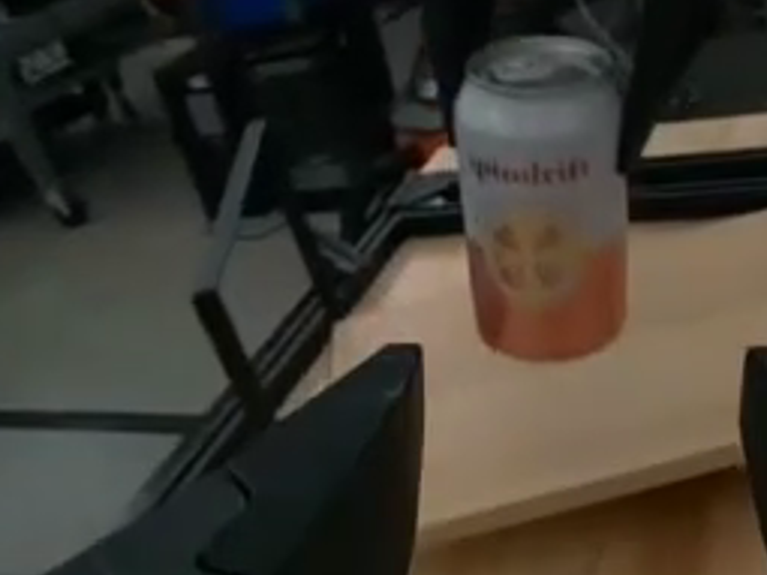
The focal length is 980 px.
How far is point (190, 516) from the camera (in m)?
0.07
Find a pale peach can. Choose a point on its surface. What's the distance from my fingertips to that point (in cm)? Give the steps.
Where the fingertips would meet: at (592, 396), depth ≈ 11.0 cm
Pale peach can: at (539, 100), depth ≈ 35.1 cm
Ahead = object depth − fingertip depth = 35.1 − 11.0 = 24.1 cm
Right of the fingertips ≈ 0.3 cm
Down from the fingertips ≈ -6.4 cm
Straight-line distance = √(ahead² + right² + down²) = √(24.1² + 0.3² + (-6.4)²) = 24.9 cm
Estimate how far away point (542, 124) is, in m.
0.35
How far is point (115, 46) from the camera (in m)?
3.82
